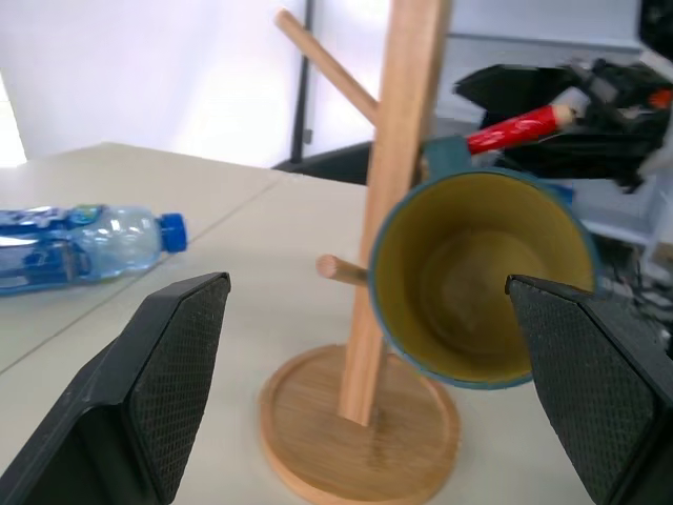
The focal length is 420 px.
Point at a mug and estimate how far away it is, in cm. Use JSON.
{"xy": [473, 226], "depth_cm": 18.0}
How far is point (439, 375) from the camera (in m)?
0.143
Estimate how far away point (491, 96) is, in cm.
25.3
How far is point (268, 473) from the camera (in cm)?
23.2
